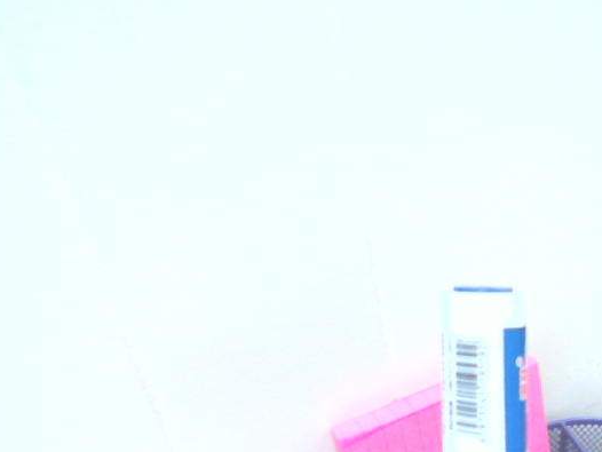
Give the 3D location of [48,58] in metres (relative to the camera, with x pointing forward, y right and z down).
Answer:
(0.419, -0.150, -0.100)

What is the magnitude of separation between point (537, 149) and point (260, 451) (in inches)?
13.23

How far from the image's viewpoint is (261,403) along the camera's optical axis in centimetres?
56.0

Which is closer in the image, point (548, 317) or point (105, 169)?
point (105, 169)

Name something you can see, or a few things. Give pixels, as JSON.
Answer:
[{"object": "marker", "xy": [483, 393]}]

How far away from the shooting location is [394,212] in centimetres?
54.0

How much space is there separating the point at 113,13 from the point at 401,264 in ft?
0.942

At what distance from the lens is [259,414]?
56.3 cm

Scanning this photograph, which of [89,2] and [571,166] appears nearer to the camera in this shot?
[89,2]

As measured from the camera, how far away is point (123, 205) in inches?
18.32

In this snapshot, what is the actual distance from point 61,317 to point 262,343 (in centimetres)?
14.9

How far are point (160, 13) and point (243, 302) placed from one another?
21.5 cm

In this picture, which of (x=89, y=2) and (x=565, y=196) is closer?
(x=89, y=2)

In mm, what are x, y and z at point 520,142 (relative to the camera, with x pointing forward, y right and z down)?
(557, 177, -68)

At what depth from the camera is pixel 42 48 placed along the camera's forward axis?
41.6 centimetres

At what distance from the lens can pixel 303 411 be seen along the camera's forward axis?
578 mm

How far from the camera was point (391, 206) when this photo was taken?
0.538 m

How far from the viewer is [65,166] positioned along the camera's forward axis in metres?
0.444
